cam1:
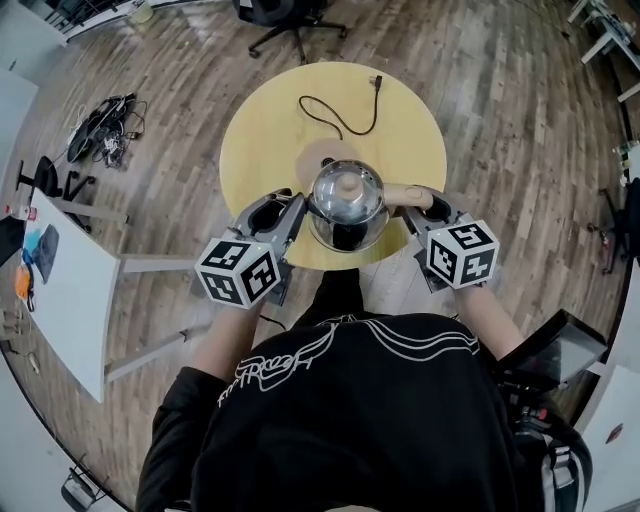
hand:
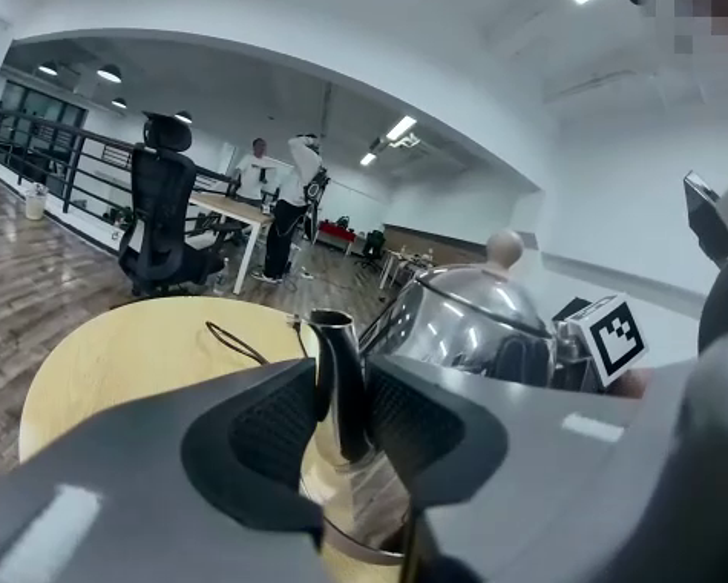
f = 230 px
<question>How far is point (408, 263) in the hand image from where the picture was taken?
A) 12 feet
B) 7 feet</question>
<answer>A</answer>
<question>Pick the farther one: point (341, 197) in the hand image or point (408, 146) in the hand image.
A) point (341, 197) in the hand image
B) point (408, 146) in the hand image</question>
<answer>A</answer>
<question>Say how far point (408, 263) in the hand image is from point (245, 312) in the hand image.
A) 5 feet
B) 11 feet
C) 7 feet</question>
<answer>B</answer>
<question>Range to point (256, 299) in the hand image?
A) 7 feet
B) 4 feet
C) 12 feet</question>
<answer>A</answer>
